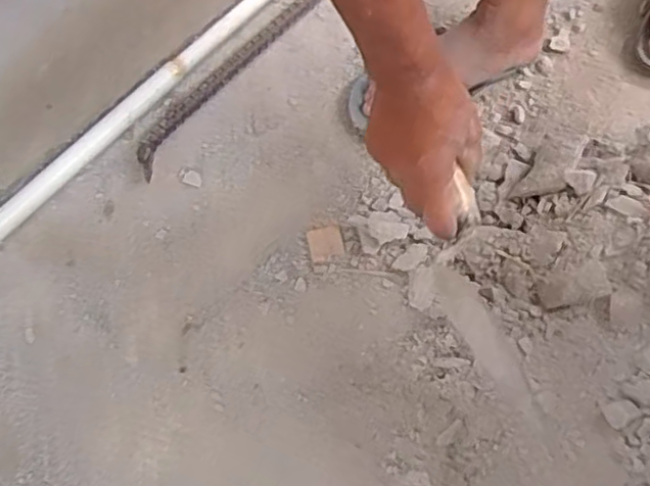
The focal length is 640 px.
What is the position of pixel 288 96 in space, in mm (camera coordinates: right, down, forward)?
(-43, -172, 748)

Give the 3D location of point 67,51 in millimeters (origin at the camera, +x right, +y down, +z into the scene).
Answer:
(-261, -194, 646)

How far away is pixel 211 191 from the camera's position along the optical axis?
0.70 meters

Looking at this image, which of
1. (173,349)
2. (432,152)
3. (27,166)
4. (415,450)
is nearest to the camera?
(432,152)

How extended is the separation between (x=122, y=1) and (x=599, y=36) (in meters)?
0.55

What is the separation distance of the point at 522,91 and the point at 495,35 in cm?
9.1

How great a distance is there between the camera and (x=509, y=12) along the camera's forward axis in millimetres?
649

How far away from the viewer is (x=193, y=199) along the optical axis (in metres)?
0.69

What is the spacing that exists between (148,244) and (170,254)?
27 mm

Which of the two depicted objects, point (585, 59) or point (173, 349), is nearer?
point (173, 349)

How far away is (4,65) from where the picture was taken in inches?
23.67

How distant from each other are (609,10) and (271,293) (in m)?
0.55

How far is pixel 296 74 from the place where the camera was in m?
0.77

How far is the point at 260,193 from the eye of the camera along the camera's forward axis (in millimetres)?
691

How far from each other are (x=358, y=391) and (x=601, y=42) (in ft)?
1.68

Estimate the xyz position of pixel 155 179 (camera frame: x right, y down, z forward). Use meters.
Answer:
(-0.186, -0.070, 0.701)

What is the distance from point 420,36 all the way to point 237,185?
1.027ft

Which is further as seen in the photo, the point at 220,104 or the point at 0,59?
the point at 220,104

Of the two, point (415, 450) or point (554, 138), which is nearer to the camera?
point (415, 450)

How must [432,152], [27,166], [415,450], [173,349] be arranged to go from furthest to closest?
[27,166], [173,349], [415,450], [432,152]

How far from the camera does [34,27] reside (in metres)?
0.60

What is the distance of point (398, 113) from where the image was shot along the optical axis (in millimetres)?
508

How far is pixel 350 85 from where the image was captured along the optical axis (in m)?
0.75
